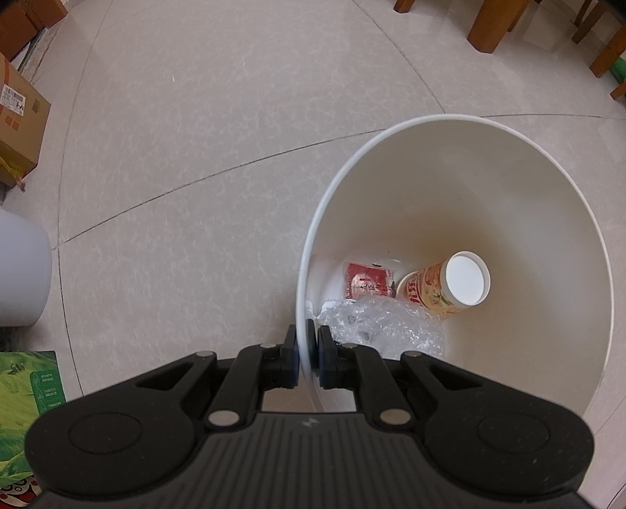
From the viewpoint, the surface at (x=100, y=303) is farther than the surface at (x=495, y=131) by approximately 0.207 meters.
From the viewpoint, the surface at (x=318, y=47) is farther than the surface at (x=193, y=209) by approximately 0.079 meters.
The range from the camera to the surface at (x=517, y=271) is 0.222 meters.
